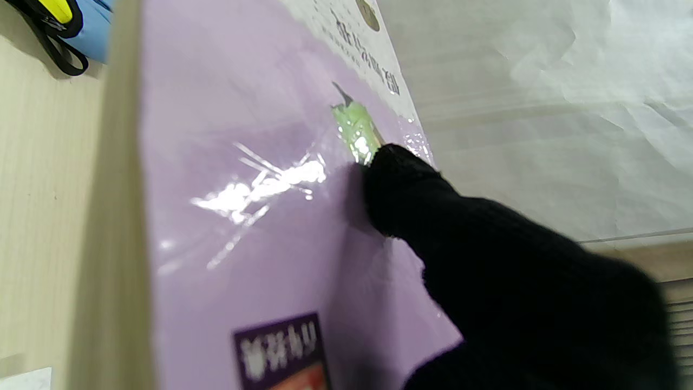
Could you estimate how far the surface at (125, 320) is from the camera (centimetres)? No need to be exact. 5 centimetres.
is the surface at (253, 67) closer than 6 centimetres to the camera No.
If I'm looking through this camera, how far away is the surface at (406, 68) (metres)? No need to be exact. 0.55 metres.
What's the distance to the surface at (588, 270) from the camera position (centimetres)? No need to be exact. 5 centimetres.
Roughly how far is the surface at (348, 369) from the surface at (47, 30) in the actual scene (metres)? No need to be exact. 0.39 metres.
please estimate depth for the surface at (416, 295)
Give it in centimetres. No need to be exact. 11 centimetres.
